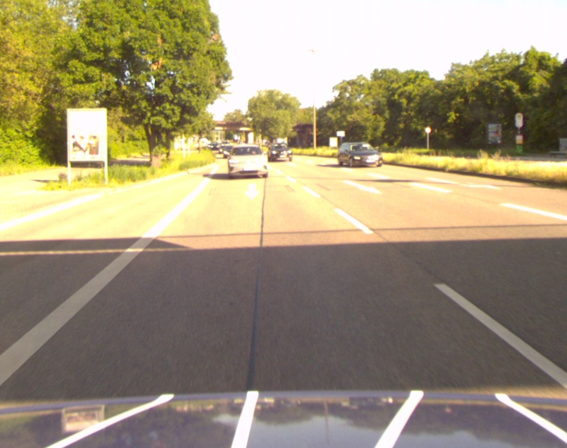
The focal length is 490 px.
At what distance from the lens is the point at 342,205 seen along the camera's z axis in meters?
12.2

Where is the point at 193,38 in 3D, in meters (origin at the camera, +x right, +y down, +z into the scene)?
(-4.90, -9.91, 24.61)

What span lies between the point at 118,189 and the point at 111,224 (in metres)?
7.27

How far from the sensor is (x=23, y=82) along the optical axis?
24014 millimetres

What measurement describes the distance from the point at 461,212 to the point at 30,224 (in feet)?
30.8

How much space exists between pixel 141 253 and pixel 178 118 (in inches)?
801

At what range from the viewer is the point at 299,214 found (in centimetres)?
1091

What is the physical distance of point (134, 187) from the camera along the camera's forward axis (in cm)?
1881

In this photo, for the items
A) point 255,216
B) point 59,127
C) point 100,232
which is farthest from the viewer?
point 59,127

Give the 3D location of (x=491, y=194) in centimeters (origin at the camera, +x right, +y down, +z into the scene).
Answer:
(551, -85, 1347)

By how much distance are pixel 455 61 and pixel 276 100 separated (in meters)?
27.2

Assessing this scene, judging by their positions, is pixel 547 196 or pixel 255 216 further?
pixel 547 196

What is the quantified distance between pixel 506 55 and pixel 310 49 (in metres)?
22.2

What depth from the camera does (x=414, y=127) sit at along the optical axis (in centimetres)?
7384

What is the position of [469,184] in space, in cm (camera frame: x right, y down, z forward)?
(603, -136, 1639)

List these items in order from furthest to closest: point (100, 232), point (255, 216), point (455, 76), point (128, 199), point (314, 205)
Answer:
point (455, 76) → point (128, 199) → point (314, 205) → point (255, 216) → point (100, 232)

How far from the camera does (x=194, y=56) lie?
2503 cm

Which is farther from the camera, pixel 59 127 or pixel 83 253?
pixel 59 127

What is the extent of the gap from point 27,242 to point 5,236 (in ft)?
3.89

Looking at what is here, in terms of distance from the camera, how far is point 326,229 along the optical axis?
8.93m

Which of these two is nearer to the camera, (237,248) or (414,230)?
(237,248)

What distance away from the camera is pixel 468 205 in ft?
38.0

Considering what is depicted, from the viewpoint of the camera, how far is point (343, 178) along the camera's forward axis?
66.6ft
